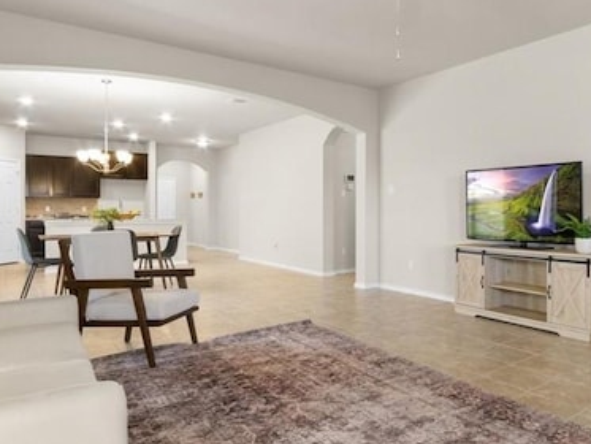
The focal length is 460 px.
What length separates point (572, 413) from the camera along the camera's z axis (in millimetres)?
2321

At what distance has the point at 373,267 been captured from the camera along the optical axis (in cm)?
646

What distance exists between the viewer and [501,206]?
436 cm

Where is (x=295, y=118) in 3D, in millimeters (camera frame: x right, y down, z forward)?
(59, -1931, 8618)

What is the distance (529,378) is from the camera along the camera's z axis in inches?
112

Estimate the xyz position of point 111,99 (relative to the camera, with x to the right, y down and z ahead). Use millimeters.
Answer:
(-2668, -1861, 7496)

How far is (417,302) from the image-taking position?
540cm

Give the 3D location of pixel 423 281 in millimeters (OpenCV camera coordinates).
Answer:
(1673, 766, 5753)

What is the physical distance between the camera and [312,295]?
19.8 feet

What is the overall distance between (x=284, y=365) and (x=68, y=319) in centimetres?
137

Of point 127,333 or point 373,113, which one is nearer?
point 127,333

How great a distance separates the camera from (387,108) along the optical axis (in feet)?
20.7

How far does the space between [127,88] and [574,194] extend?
583 centimetres

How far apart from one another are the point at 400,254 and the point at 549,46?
10.4 ft

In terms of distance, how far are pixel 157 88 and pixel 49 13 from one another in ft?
7.77

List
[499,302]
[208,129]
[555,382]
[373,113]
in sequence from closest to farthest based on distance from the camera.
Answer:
[555,382] < [499,302] < [373,113] < [208,129]

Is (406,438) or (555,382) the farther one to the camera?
(555,382)

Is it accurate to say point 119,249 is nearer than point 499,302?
Yes

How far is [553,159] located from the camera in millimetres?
4102

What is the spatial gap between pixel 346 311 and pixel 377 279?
1582mm

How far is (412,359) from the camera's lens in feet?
11.0

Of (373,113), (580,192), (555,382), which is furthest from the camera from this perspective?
(373,113)

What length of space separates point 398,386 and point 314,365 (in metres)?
0.70
